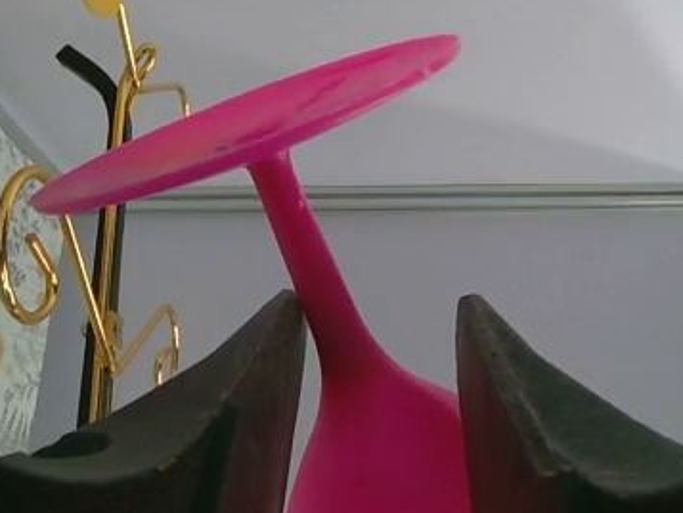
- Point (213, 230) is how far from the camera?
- 104.1 cm
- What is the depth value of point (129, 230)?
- 104.7 cm
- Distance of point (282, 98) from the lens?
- 11.4 cm
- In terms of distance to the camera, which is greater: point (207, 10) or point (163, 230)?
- point (163, 230)
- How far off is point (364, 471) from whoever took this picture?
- 14.0 cm
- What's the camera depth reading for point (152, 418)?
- 8.6 cm
